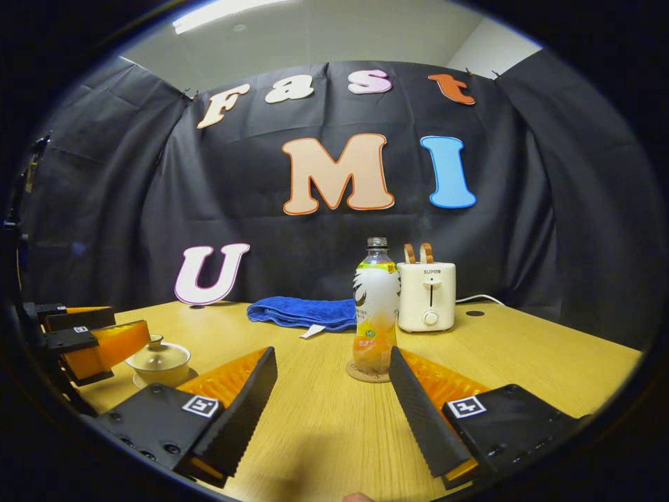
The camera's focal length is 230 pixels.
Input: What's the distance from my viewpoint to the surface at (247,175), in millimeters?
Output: Roughly 825 millimeters.
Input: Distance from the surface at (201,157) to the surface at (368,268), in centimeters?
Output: Roughly 104.8 centimeters.
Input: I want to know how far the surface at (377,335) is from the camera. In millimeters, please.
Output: Roughly 270 millimeters.
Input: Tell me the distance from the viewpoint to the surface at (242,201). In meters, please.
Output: Roughly 0.833 meters.
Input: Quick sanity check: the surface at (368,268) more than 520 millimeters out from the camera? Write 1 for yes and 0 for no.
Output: 0
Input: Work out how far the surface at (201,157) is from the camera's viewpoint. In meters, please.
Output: Roughly 0.846 meters.
